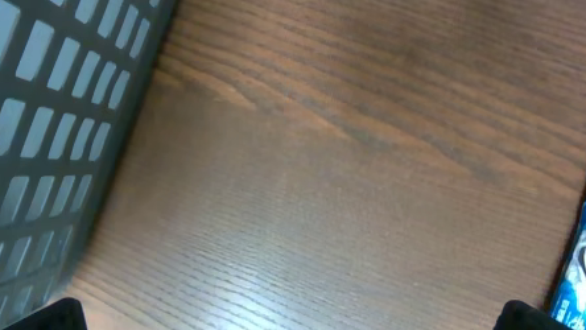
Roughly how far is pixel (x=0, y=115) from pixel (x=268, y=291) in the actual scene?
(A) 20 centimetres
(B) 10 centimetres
A
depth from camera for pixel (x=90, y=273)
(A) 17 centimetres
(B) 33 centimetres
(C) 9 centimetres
B
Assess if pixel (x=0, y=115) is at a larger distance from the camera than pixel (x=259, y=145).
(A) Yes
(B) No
B
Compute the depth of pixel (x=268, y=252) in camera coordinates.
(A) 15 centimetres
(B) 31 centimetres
B
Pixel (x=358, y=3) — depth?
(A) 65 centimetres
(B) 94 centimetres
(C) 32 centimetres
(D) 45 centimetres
C
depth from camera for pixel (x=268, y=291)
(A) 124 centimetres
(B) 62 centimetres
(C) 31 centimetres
C
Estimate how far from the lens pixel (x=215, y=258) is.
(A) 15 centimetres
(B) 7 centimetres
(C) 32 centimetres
C
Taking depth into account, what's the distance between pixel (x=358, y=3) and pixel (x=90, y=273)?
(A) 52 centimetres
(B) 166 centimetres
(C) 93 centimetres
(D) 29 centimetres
D
